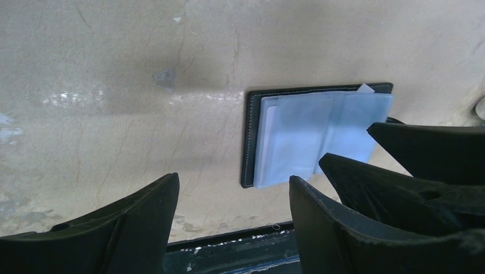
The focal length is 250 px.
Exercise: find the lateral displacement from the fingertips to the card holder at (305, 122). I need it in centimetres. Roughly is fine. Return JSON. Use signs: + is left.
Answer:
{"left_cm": -6}
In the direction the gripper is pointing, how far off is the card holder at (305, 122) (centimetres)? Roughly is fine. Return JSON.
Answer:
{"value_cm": 8}
